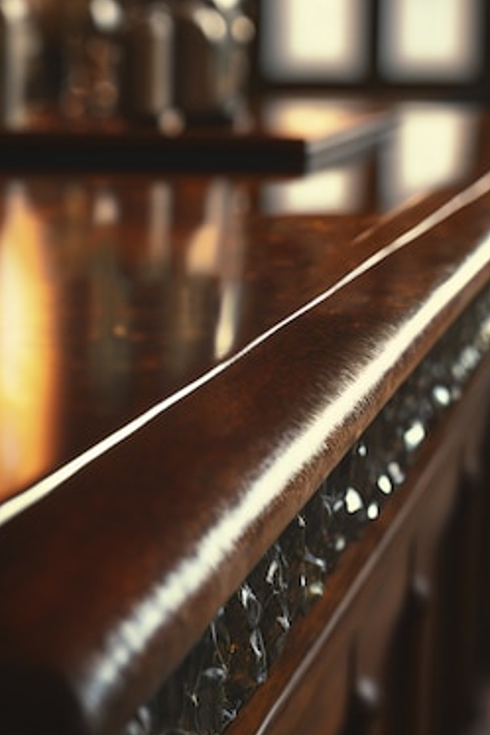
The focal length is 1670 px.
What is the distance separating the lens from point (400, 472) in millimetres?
1141

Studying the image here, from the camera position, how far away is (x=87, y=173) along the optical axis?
2250 millimetres

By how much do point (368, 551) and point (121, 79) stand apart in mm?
1725

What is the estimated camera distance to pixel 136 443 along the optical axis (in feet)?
2.05

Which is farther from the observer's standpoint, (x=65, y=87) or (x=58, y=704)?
(x=65, y=87)

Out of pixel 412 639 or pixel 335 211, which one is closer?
pixel 335 211

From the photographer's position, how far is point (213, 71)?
115 inches

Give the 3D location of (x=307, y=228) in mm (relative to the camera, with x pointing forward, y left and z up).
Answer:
(1442, -54, 120)

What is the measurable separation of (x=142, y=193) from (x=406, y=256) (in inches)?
28.6

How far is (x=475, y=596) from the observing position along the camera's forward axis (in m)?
2.91

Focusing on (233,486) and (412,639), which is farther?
(412,639)

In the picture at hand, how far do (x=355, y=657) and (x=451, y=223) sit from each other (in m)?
0.41

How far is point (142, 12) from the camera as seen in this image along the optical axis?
2.95 m

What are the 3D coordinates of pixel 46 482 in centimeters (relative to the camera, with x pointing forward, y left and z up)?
(56, 7, -4)

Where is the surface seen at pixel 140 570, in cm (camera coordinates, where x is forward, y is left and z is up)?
(49, 3, -6)

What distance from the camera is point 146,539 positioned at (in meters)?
0.51

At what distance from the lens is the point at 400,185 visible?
1.86m

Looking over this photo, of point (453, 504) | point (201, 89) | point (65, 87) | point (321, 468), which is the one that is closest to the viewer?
point (321, 468)

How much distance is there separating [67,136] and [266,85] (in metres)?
6.46

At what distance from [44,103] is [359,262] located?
281 cm

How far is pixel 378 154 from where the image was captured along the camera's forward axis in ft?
8.19

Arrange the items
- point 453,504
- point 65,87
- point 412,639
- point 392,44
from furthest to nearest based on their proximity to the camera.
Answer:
point 392,44 → point 65,87 → point 453,504 → point 412,639

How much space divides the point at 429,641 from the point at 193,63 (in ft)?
3.92
